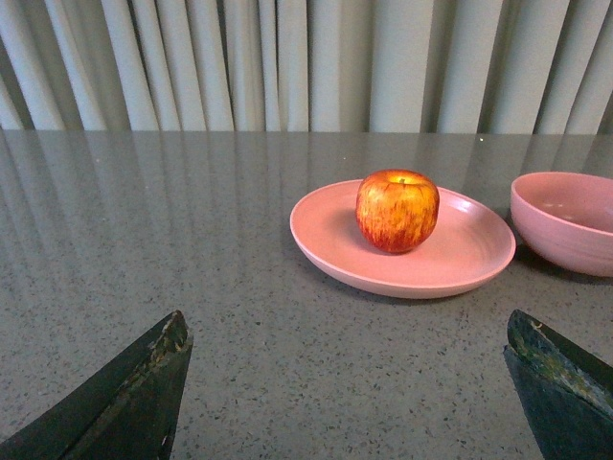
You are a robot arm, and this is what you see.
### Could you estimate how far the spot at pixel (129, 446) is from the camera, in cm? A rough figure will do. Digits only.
7

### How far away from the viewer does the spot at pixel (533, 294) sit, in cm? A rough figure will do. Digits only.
30

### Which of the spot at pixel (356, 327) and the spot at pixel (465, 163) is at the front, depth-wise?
spot at pixel (356, 327)

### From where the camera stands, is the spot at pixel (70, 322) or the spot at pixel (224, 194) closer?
spot at pixel (70, 322)

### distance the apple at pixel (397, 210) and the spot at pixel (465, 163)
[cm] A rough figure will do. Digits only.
34

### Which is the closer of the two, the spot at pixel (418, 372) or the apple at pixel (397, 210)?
spot at pixel (418, 372)

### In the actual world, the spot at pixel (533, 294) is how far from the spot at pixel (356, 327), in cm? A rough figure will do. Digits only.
15

